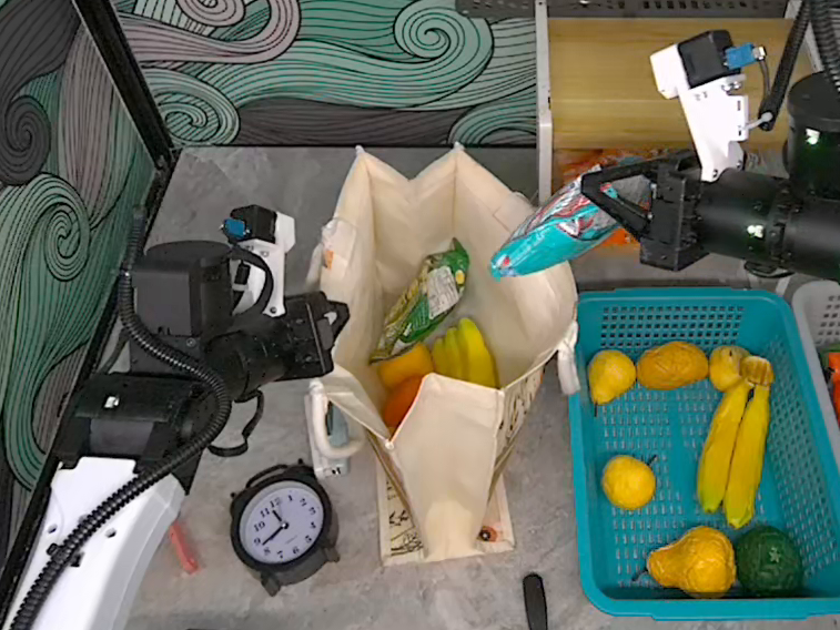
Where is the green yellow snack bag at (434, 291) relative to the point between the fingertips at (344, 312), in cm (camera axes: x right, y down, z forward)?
6.7, -0.2, 18.8
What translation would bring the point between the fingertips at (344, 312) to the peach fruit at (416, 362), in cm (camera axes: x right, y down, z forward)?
4.7, 7.9, 17.6
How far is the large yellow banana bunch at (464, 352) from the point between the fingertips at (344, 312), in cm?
20.9
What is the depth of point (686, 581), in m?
0.788
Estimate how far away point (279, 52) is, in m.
1.149
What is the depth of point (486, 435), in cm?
69.2
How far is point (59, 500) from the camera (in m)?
0.467
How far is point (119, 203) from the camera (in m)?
1.161
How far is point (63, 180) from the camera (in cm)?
102.0
